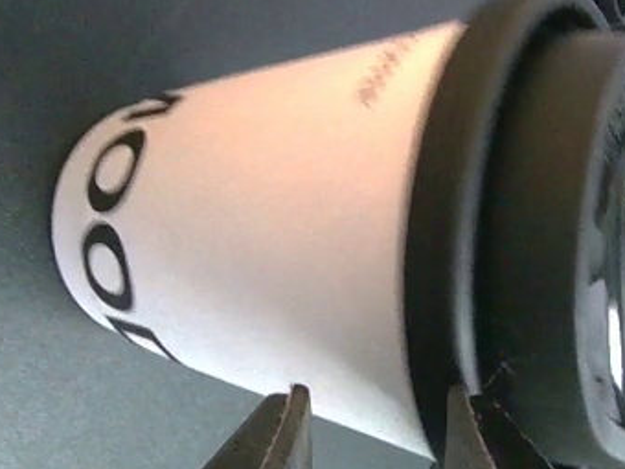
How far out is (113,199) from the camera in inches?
5.82

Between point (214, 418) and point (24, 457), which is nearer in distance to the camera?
point (24, 457)

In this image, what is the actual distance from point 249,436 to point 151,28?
0.14 m

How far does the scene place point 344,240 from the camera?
0.11 metres

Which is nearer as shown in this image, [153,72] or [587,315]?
[587,315]

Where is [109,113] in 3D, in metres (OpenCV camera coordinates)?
(-0.050, -0.030, 0.180)

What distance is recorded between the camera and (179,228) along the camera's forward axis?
13.3 centimetres

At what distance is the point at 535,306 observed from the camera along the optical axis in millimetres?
92

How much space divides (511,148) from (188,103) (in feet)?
0.25

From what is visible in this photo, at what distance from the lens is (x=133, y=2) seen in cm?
18.3

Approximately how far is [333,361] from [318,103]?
0.135 feet

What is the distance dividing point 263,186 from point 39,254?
7.5cm

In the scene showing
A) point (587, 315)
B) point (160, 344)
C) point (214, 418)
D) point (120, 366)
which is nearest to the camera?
point (587, 315)

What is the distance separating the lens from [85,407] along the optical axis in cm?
18.0

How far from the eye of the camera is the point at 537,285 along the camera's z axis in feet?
0.30

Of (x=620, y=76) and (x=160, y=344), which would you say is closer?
(x=620, y=76)

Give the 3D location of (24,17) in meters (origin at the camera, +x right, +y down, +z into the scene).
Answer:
(-0.064, -0.048, 0.163)

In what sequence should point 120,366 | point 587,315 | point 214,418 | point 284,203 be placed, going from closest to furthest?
1. point 587,315
2. point 284,203
3. point 120,366
4. point 214,418

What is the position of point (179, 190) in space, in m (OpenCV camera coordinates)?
(-0.024, -0.008, 0.134)

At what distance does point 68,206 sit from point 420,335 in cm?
9.5

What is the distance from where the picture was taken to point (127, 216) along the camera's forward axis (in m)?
0.14

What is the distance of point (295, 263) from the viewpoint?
0.370ft

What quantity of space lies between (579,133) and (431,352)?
36mm
